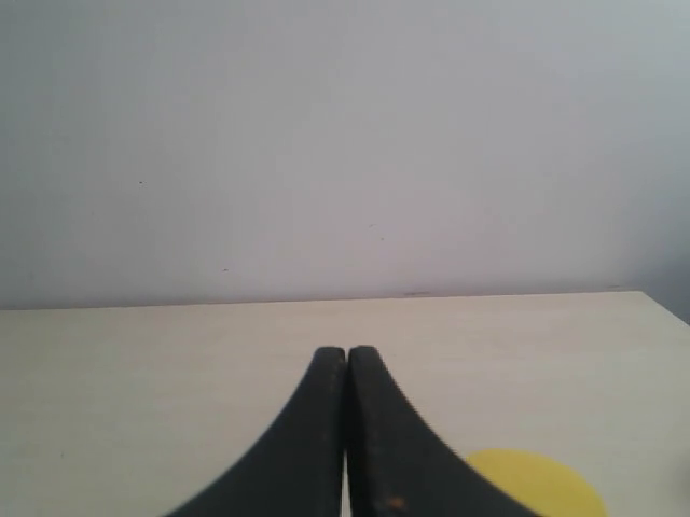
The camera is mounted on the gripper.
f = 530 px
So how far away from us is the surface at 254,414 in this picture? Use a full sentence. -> The camera is separated from the surface at 254,414 by 502 mm.
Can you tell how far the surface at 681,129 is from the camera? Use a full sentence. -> In camera coordinates, the surface at 681,129 has a depth of 700 mm.
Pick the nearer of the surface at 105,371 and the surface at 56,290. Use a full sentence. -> Depth-wise, of the surface at 105,371 and the surface at 56,290, the nearer is the surface at 105,371.
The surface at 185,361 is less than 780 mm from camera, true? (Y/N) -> Y
